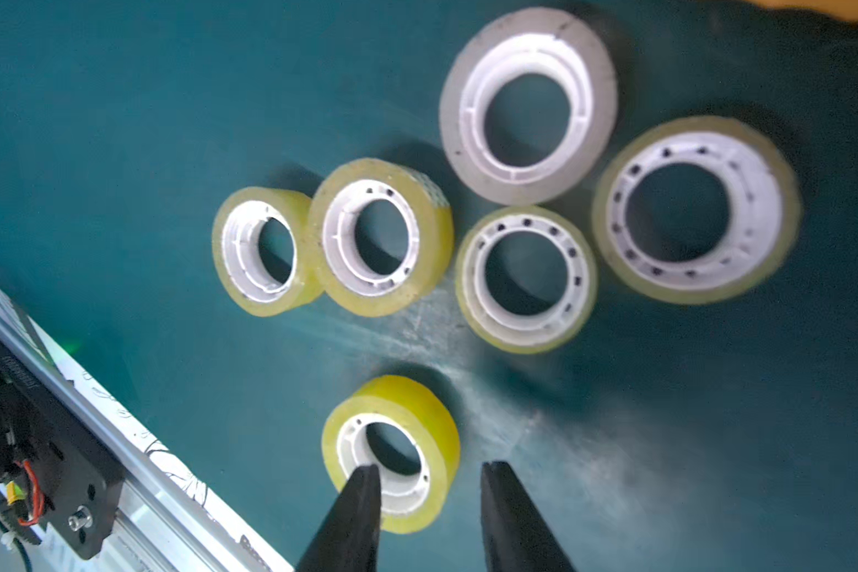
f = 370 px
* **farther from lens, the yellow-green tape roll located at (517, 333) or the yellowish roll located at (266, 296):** yellowish roll
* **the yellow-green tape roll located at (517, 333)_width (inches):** 1.6
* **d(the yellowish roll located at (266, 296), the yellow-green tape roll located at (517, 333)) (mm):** 94
